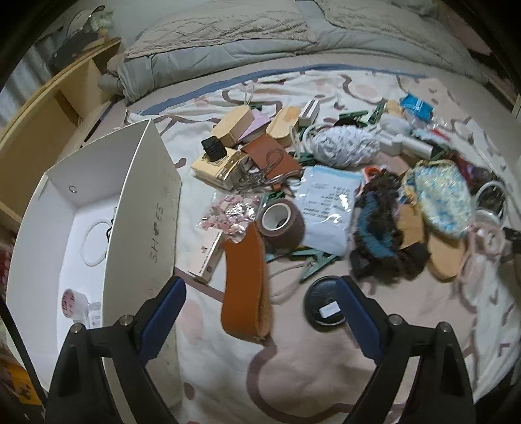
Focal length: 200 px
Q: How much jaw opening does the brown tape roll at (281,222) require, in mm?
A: To grasp the brown tape roll at (281,222), the gripper must open about 46 mm.
